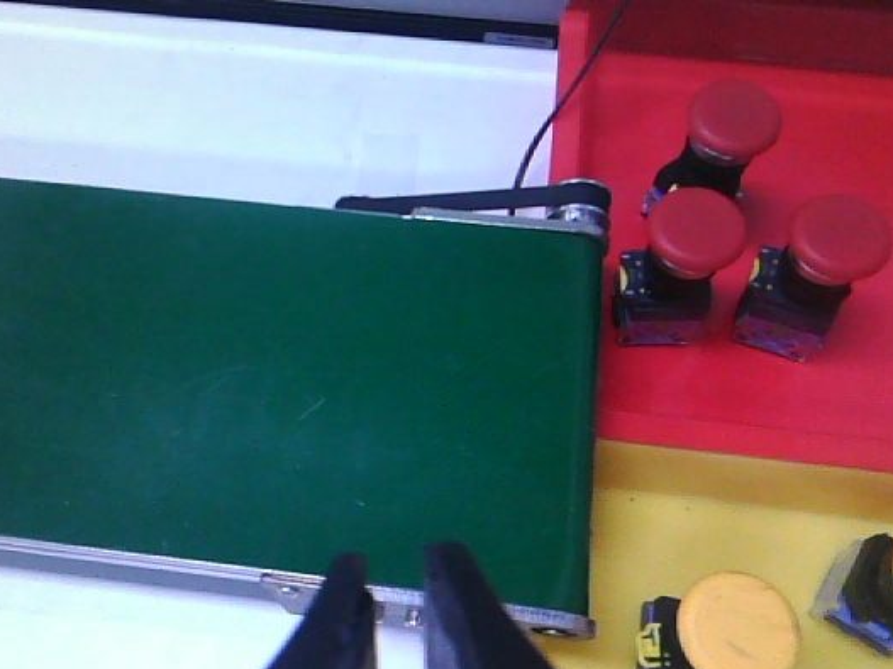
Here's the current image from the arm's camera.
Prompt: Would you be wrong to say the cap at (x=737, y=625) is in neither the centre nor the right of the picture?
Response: yes

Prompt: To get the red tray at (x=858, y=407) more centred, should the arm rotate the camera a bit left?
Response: no

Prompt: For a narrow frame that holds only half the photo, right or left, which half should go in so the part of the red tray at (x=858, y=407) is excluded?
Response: left

